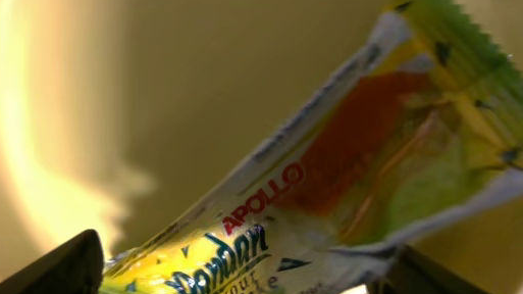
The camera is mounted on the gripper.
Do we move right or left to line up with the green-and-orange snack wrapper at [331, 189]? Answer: Right
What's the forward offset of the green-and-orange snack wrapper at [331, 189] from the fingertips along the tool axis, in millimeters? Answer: Approximately 10 millimeters
